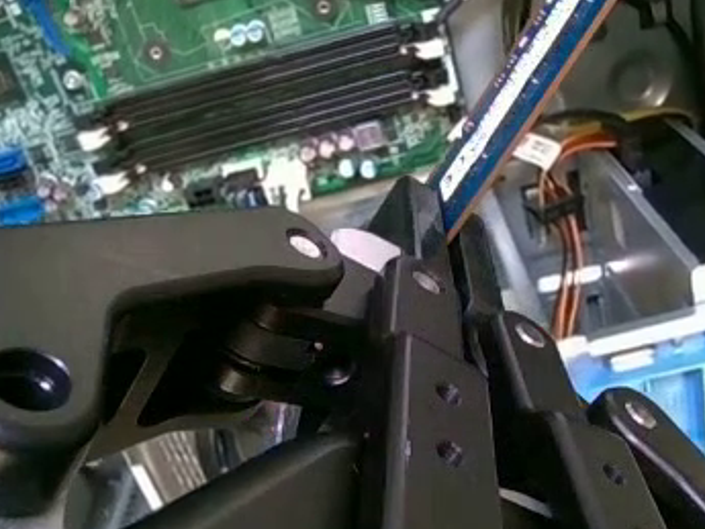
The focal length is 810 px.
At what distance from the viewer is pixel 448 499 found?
0.079 m

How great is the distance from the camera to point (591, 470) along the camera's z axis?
0.092 metres

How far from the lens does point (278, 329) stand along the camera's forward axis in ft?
0.358

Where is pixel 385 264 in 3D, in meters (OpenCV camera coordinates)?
(0.005, 0.000, 0.123)

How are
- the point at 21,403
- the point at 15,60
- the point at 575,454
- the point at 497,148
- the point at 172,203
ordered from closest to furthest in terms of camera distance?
the point at 21,403 < the point at 575,454 < the point at 497,148 < the point at 15,60 < the point at 172,203

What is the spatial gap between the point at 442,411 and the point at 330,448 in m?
0.014

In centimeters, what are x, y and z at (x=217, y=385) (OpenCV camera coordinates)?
(-1.8, 1.6, 11.0)

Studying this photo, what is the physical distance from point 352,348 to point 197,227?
28 mm

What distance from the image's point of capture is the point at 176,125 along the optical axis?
36.2 centimetres

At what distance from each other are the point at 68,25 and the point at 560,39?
27.1cm

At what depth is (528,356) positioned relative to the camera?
0.384 ft

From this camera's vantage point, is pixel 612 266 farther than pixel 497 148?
Yes

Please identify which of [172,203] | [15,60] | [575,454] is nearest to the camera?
[575,454]

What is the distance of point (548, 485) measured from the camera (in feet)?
0.308

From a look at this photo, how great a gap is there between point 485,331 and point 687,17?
290 millimetres

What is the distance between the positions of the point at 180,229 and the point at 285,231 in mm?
18

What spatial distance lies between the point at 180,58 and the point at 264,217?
0.262 meters

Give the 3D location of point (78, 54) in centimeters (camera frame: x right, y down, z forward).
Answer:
(-11.8, -9.1, 35.2)

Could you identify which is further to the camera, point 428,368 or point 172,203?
point 172,203

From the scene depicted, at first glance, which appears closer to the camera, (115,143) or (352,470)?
(352,470)

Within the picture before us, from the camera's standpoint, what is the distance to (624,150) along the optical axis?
0.311 m

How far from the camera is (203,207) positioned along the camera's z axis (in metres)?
0.372

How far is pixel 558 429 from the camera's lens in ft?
0.322
